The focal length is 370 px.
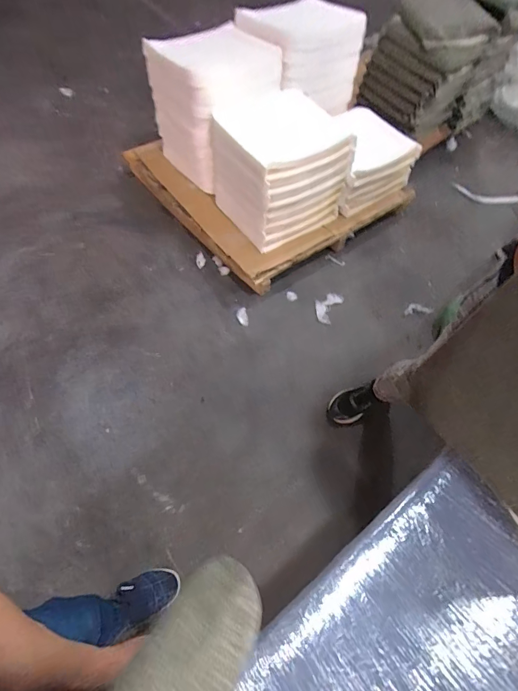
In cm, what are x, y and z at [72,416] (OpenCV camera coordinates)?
(-66.7, 25.4, 131.3)

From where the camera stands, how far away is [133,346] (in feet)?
4.72

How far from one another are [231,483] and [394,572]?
28.20 inches

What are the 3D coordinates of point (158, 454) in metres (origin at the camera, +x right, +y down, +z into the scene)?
(-0.343, 0.371, 1.250)

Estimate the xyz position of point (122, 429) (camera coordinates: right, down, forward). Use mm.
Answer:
(-482, 297, 1293)

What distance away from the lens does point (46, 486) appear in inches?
46.83

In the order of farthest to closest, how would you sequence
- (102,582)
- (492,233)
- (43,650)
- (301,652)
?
(492,233) > (102,582) > (301,652) > (43,650)

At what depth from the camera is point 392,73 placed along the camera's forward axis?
71.25 inches

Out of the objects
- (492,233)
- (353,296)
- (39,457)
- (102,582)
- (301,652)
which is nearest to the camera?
(301,652)

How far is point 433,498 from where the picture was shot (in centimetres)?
64.8

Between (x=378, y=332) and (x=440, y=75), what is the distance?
1.34 m

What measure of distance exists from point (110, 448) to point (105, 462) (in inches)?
1.93

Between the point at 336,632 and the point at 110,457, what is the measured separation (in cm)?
92.3

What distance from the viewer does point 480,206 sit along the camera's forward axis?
80.93 inches

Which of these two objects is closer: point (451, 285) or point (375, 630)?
point (375, 630)

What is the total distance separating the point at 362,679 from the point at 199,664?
44.2 cm

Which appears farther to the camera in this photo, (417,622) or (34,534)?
(34,534)

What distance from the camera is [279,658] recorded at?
0.53m

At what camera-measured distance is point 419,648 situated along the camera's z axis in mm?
532

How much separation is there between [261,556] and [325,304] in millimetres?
1027

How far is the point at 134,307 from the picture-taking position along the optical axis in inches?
61.40

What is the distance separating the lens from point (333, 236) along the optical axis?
5.661ft

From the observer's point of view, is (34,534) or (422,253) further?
(422,253)
